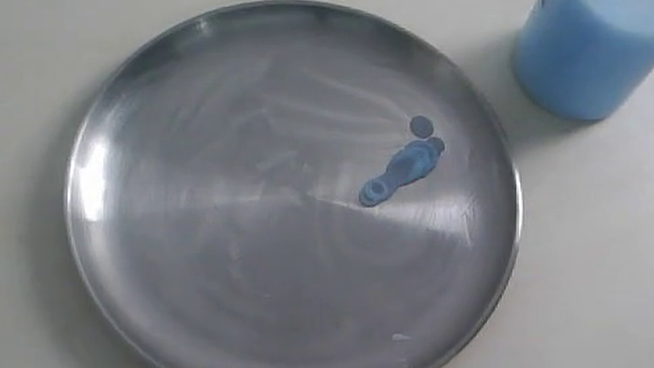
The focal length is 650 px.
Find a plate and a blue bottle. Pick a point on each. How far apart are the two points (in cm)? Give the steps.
Plate: at (293, 192), depth ≈ 39.2 cm
Blue bottle: at (601, 25), depth ≈ 36.2 cm
Offset in the image plane ≈ 19.6 cm
Depth offset = 39.2 − 36.2 = 3.0 cm
Distance = √(offset in the image plane² + depth offset²) = √(19.6² + 3.0²) = 19.8 cm
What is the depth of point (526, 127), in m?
0.43
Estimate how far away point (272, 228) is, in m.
0.38
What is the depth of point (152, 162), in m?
0.38
